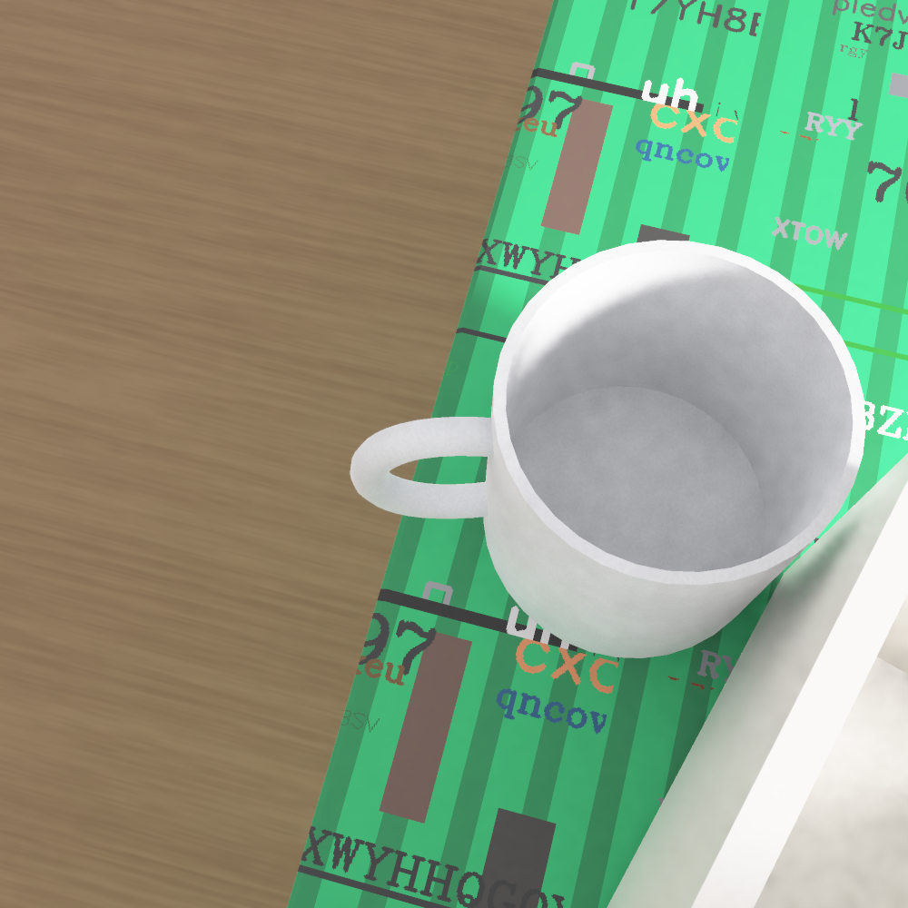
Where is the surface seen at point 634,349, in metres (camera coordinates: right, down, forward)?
(0.053, -0.031, 0.354)

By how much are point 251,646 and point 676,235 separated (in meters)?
0.708

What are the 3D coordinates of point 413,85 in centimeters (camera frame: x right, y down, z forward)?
(-4.1, -37.0, 121.9)

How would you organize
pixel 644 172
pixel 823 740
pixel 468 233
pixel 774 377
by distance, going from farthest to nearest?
pixel 468 233 > pixel 644 172 > pixel 774 377 > pixel 823 740

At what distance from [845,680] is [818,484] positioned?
3.34 inches

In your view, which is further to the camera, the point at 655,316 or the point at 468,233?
the point at 468,233

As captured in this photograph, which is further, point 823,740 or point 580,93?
point 580,93

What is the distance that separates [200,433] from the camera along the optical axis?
1.090m

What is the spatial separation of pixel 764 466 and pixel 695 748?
0.086 meters

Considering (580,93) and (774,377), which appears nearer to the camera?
(774,377)

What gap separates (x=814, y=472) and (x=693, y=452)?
62 millimetres

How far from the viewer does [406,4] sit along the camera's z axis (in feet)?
4.111

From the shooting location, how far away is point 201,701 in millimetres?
1008

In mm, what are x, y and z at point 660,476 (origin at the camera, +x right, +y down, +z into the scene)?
(63, 7, 370)

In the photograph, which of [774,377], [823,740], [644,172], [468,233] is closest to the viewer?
[823,740]

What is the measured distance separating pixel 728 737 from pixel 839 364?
93 mm

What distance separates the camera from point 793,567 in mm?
349

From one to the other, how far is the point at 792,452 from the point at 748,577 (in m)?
0.072

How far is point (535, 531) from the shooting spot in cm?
28.8

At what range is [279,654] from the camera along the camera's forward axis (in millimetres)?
1022

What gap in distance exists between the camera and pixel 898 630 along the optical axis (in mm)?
325

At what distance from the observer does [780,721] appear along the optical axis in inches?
9.22

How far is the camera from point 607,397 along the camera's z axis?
379 millimetres
